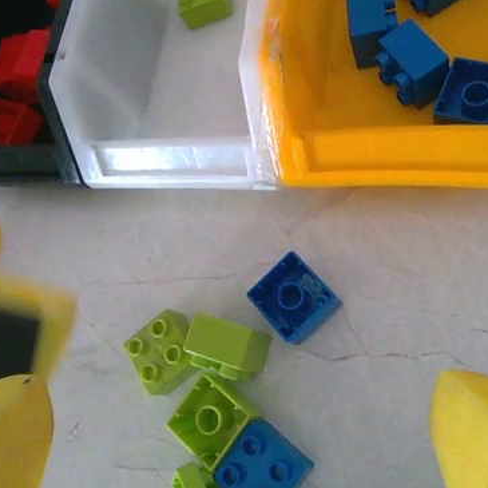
**To decrease the gap between the blue square brick @ (x=479, y=92) and the lime green brick @ (x=205, y=3) by moving only the blue square brick @ (x=479, y=92), do I sweep it right or left in the image?
A) right B) left**
B

**Which would survive longer if the image were gradually cropped from the left: the blue square brick @ (x=479, y=92) or the lime green brick @ (x=205, y=3)?
A) the blue square brick B) the lime green brick**
A

